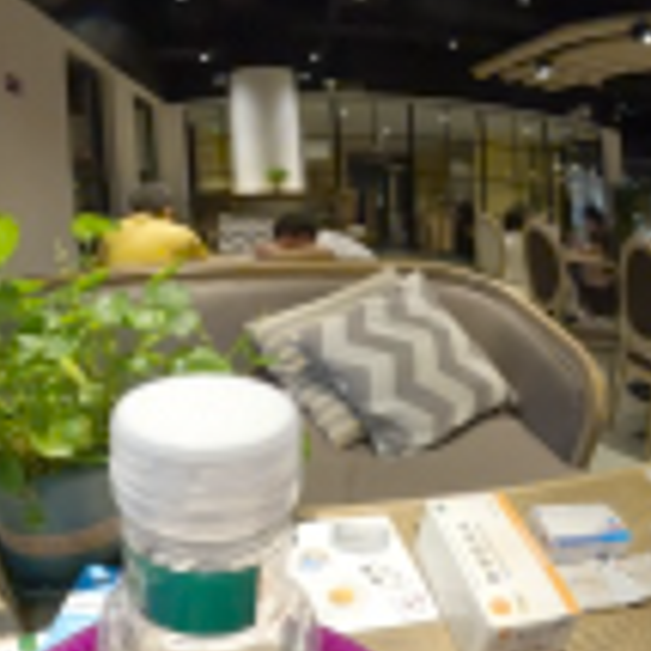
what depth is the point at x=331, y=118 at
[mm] Approx. 5887 mm.
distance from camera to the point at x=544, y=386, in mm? Approx. 1181 mm.
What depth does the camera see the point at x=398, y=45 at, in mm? Approx. 5443 mm.
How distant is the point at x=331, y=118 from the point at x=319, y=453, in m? Approx. 5.510 m.
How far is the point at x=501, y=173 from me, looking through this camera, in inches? Approx. 245.4 in.
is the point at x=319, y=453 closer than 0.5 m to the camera No.
